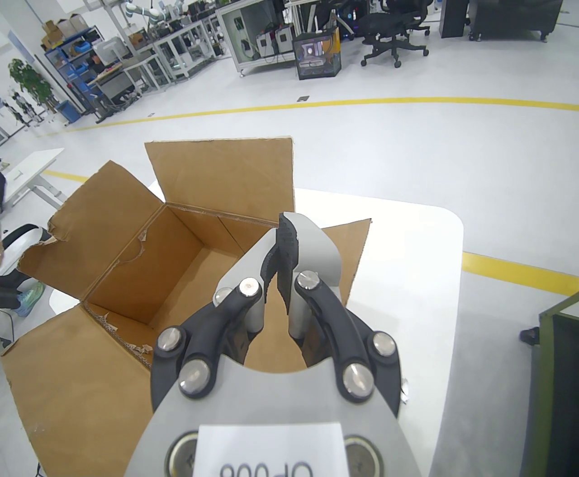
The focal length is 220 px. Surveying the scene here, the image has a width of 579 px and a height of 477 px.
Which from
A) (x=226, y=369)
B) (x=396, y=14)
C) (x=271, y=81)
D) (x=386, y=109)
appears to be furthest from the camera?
(x=271, y=81)

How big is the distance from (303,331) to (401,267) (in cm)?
36.6

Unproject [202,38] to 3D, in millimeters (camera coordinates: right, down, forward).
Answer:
(-1566, -3890, 4136)

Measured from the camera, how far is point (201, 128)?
252.0 centimetres

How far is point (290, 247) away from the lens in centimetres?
10.8

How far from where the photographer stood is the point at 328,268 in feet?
0.320

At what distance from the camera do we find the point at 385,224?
1.481 feet

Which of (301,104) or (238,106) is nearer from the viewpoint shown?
(301,104)

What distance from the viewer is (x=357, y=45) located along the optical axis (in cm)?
275.3

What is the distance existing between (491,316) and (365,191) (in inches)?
33.50

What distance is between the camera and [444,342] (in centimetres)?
31.1

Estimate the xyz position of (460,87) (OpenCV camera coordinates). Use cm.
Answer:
(151.0, -121.7, 167.2)

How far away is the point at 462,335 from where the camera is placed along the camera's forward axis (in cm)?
76.3

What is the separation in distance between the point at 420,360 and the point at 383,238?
218 mm

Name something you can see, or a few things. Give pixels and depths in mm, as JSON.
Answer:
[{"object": "open cardboard box", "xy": [136, 271], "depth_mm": 432}]

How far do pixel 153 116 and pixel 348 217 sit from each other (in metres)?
3.897

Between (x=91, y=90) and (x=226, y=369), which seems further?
(x=91, y=90)

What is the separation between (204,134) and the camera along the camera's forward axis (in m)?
2.404
